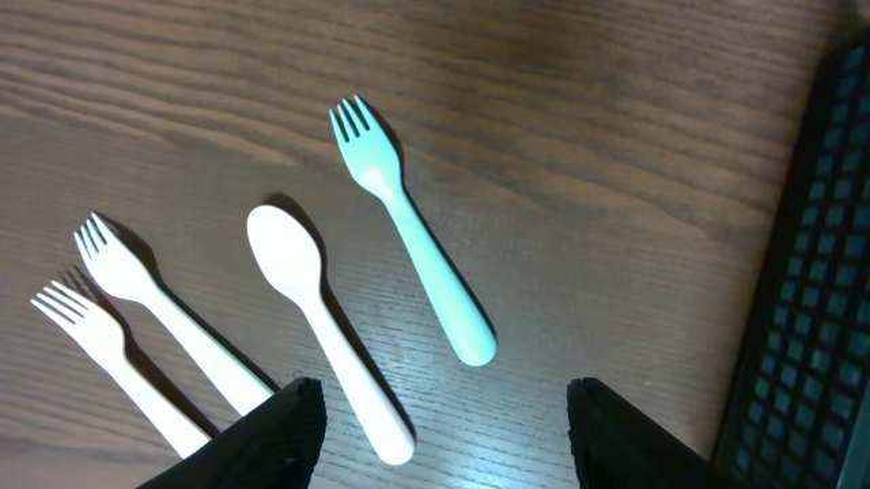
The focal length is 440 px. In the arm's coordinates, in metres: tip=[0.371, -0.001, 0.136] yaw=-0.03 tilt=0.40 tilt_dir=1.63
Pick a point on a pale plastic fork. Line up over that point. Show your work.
Pale plastic fork: at (79, 317)
Spot straight below the gripper: (447, 294)
Error right in the image ~ -0.211 m
Error up in the image ~ -0.018 m
Image right, in the arm's axes = (cos(yaw), sin(yaw)) = (cos(-0.03), sin(-0.03)) = (1.000, -0.030)
Image up, in the arm's axes = (-sin(yaw), cos(yaw)) = (0.030, 1.000)
Move = error right * image right + error up * image up = -0.211 * (1.000, -0.030) + (-0.018) * (0.030, 1.000) = (-0.212, -0.012) m
New position = tip + move = (0.371, -0.001) + (-0.212, -0.012) = (0.159, -0.013) m
Distance to move = sqrt((-0.212)**2 + (-0.012)**2) = 0.212 m
Lined up already (within 0.02 m)? 0.212 >= 0.02, so no
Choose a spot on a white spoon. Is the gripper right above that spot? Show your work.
White spoon: at (282, 242)
Spot straight below the gripper: (447, 294)
Error right in the image ~ -0.088 m
Error up in the image ~ 0.027 m
Image right, in the arm's axes = (cos(yaw), sin(yaw)) = (cos(-0.03), sin(-0.03)) = (1.000, -0.030)
Image up, in the arm's axes = (-sin(yaw), cos(yaw)) = (0.030, 1.000)
Move = error right * image right + error up * image up = -0.088 * (1.000, -0.030) + 0.027 * (0.030, 1.000) = (-0.087, 0.030) m
New position = tip + move = (0.371, -0.001) + (-0.087, 0.030) = (0.284, 0.029) m
Distance to move = sqrt((-0.087)**2 + 0.030**2) = 0.092 m
Lined up (within 0.02 m)? 0.092 >= 0.02, so no
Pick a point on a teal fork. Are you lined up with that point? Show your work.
Teal fork: at (370, 155)
Spot straight below the gripper: (447, 294)
Error right in the image ~ -0.040 m
Error up in the image ~ 0.073 m
Image right, in the arm's axes = (cos(yaw), sin(yaw)) = (cos(-0.03), sin(-0.03)) = (1.000, -0.030)
Image up, in the arm's axes = (-sin(yaw), cos(yaw)) = (0.030, 1.000)
Move = error right * image right + error up * image up = -0.040 * (1.000, -0.030) + 0.073 * (0.030, 1.000) = (-0.038, 0.074) m
New position = tip + move = (0.371, -0.001) + (-0.038, 0.074) = (0.333, 0.073) m
Distance to move = sqrt((-0.038)**2 + 0.074**2) = 0.083 m
Lined up (within 0.02 m)? 0.083 >= 0.02, so no
